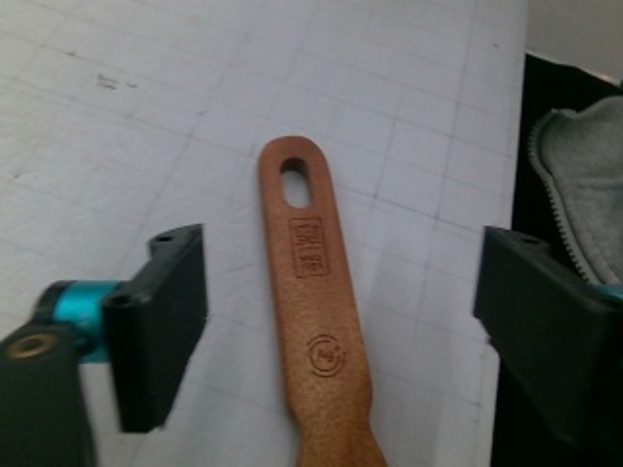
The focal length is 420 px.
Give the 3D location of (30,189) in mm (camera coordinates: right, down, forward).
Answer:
(-94, -15, 138)

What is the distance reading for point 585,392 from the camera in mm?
69

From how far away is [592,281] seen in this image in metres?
0.22

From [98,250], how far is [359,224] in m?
0.09

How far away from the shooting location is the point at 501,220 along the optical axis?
0.16 metres

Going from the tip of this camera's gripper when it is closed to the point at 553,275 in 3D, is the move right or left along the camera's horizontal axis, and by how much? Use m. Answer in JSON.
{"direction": "right", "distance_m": 0.038}

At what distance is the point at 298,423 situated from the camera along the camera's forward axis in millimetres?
115

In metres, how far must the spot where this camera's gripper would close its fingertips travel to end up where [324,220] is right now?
0.03

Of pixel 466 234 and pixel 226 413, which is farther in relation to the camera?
pixel 466 234

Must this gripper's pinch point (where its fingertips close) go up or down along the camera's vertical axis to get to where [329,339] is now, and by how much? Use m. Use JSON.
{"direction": "down", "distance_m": 0.023}

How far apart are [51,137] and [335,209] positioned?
104 mm

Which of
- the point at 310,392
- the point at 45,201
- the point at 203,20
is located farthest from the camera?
the point at 203,20

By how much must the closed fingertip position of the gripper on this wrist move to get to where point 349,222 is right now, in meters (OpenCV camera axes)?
(0.007, -0.011, 0.035)

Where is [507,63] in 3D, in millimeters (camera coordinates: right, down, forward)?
(89, -78, 194)

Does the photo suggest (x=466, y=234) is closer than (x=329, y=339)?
No

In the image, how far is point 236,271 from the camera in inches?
5.35

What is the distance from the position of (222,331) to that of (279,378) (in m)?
0.02

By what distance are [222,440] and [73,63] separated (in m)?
0.15

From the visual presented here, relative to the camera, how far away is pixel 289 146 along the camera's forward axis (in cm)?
15.2

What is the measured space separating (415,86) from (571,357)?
0.451 feet

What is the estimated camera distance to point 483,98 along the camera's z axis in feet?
0.60

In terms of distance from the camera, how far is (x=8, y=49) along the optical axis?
6.34 inches

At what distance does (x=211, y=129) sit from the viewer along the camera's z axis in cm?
15.8

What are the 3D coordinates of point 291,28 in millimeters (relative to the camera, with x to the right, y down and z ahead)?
(-9, -91, 186)

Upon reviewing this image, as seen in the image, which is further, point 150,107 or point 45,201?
point 150,107

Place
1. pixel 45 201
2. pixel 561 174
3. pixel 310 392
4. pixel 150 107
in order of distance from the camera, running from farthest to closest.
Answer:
pixel 561 174
pixel 150 107
pixel 45 201
pixel 310 392

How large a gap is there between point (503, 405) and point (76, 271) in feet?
0.46
